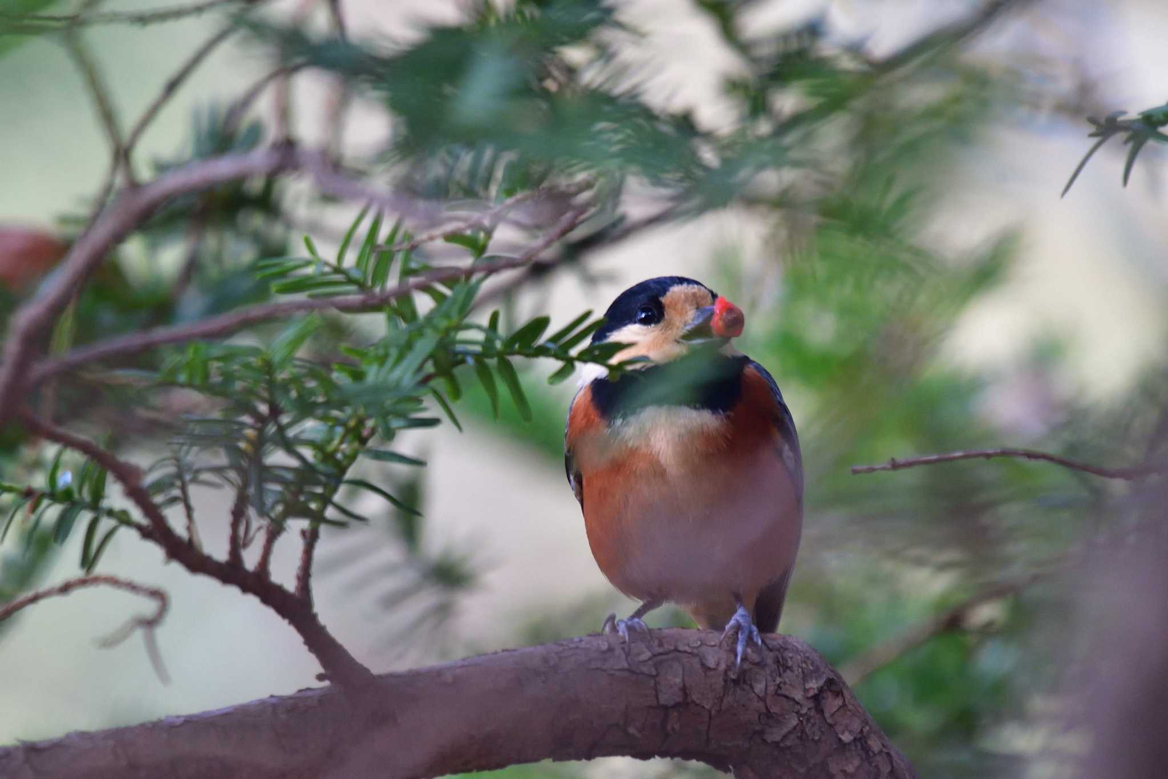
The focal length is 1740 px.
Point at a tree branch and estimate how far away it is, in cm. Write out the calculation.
Pixel: (215, 566)
Opposite edges: (26, 412), (366, 682)
Apparent size = √((366 − 26)² + (682 − 412)²) = 434 px
True size ≈ 10.4 cm
Distance from the camera = focal length × true size / apparent size = 1740 × 10.4 / 434 = 41.7 cm
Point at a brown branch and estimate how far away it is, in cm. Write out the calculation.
Pixel: (286, 311)
Opposite edges: (29, 376), (585, 213)
Apparent size = √((585 − 29)² + (376 − 213)²) = 579 px
True size ≈ 13.7 cm
Distance from the camera = focal length × true size / apparent size = 1740 × 13.7 / 579 = 41.2 cm
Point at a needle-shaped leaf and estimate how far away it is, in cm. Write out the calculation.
Pixel: (382, 494)
Opposite edges: (346, 479), (421, 514)
Apparent size = √((421 − 346)² + (514 − 479)²) = 83 px
True size ≈ 2.0 cm
Distance from the camera = focal length × true size / apparent size = 1740 × 2.0 / 83 = 41.9 cm
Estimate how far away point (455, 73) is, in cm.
38.7
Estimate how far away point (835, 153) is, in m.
0.364
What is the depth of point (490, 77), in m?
0.375
